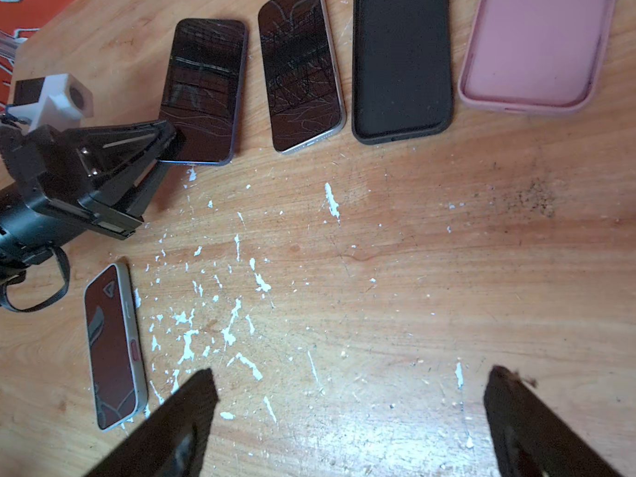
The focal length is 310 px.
Q: How wide should I open the fingers to get around the blue case at 206,91?
A: 8.0 cm
Q: closer one? the blue case at 206,91 / the empty black case at 401,57
A: the empty black case
Q: What's your best estimate of how long the blue case at 206,91 is?
A: 14.7 cm
Q: Work out which of the bare phone and the empty pink case at 542,23 is closer to the camera.
A: the empty pink case
